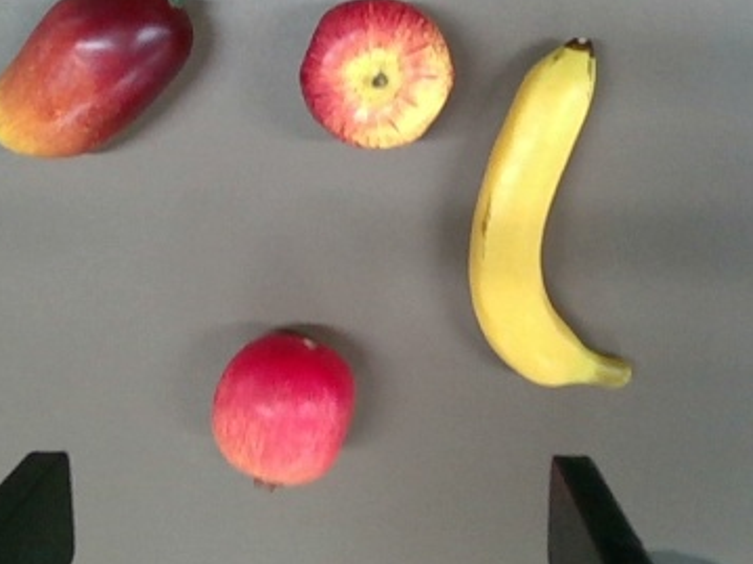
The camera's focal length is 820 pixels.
For the banana at (x=529, y=219) to get to the apple at (x=374, y=74), it must be dragged across the image to the left.
Vertical direction in the photo, the banana at (x=529, y=219) to the apple at (x=374, y=74): up.
